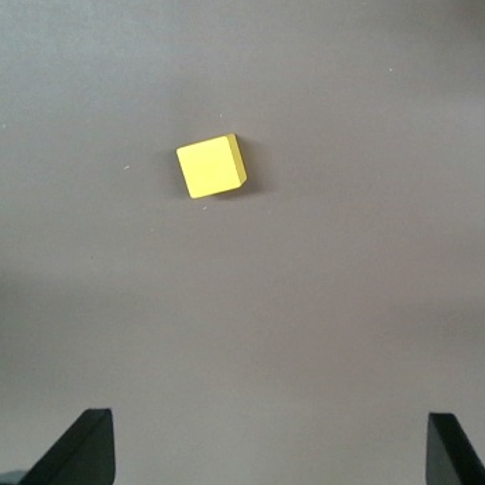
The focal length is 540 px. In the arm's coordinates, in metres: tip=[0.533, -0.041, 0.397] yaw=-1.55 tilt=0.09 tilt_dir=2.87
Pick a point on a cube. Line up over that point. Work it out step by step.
Cube: pixel (212, 166)
Where the gripper would land: (306, 212)
Error right in the picture ~ -0.085 m
Error up in the picture ~ 0.052 m
Picture right, in the arm's axes = (cos(yaw), sin(yaw)) = (cos(-1.55), sin(-1.55)) = (0.021, -1.000)
Picture up, in the arm's axes = (-sin(yaw), cos(yaw)) = (1.000, 0.021)
Move = error right * picture right + error up * picture up = -0.085 * (0.021, -1.000) + 0.052 * (1.000, 0.021) = (0.050, 0.086) m
New position = tip + move = (0.533, -0.041) + (0.050, 0.086) = (0.583, 0.045) m
Distance to move = sqrt(0.050**2 + 0.086**2) = 0.099 m
Lined up to begin with (within 0.02 m)? 0.099 >= 0.02, so no
